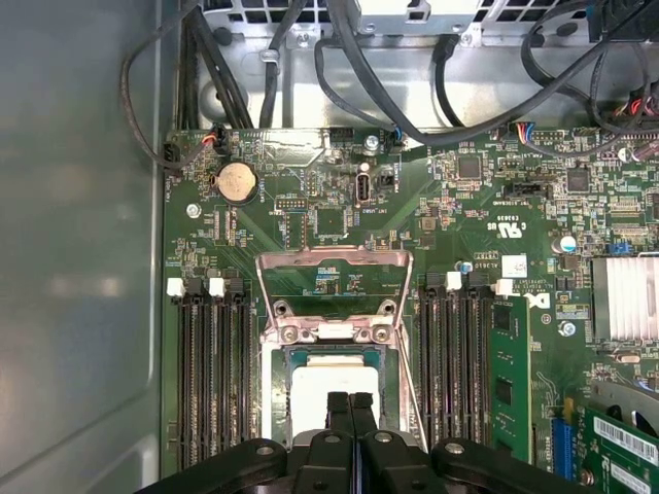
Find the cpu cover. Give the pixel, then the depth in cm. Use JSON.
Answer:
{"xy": [335, 258], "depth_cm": 21.4}

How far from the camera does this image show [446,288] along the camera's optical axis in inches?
7.87

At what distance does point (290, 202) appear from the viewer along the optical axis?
0.708 ft

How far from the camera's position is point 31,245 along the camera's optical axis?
4.79 inches

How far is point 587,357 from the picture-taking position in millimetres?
210

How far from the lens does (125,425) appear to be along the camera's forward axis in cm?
17.9

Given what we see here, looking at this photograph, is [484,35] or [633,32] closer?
[633,32]

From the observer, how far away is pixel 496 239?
0.214 meters

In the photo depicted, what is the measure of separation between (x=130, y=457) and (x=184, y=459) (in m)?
0.030

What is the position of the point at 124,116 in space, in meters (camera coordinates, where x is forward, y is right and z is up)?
(0.180, -0.090, 0.060)

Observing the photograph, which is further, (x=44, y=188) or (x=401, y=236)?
(x=401, y=236)

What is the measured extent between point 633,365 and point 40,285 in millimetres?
267

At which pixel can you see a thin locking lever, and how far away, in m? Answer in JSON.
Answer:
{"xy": [410, 372], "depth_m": 0.209}

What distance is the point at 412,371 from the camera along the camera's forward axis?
209mm

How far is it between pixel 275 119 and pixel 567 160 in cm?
16.1

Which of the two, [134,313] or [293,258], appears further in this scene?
[293,258]

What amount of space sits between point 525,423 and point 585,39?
0.217m

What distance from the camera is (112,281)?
0.560 ft

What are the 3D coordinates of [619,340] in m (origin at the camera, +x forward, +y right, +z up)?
(0.208, 0.150, -0.046)
